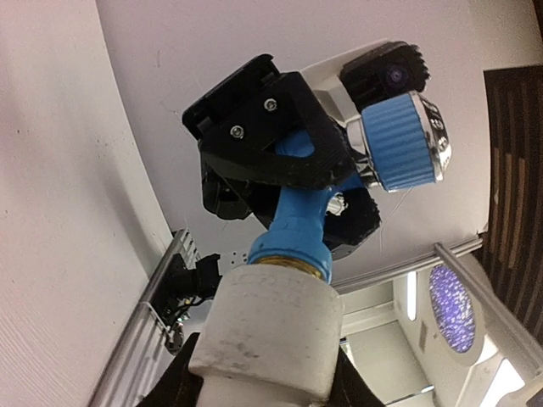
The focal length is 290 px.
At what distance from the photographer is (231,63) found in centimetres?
62.1

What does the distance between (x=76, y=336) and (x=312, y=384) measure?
392 mm

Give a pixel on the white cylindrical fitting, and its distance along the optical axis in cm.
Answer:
[271,331], 6.6 cm

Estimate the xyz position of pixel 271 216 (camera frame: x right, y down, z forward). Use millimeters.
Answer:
(4, 9, 150)

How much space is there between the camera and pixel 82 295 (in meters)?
0.350

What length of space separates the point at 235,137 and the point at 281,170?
3.9cm

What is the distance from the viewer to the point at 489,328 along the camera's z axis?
193.3 centimetres

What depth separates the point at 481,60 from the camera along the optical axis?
580 mm

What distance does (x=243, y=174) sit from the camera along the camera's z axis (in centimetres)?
12.6

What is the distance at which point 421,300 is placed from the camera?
12.520ft

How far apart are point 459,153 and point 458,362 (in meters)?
3.204

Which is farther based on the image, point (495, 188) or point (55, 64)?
point (495, 188)

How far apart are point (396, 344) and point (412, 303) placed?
0.991 m

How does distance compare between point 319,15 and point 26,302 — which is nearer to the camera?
point 26,302

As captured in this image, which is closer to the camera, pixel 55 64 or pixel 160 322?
pixel 55 64

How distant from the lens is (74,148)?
41.0cm

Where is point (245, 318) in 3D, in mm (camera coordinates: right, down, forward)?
(-5, 30, 69)

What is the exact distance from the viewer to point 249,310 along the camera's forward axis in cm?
7.0
